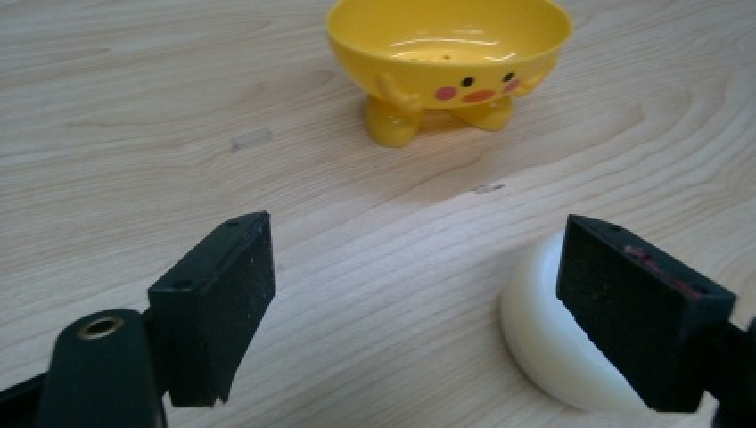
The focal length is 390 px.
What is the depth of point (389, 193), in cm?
19.2
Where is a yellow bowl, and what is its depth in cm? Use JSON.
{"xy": [478, 66], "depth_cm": 16.4}
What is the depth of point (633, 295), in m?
0.072
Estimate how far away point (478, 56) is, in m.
0.224
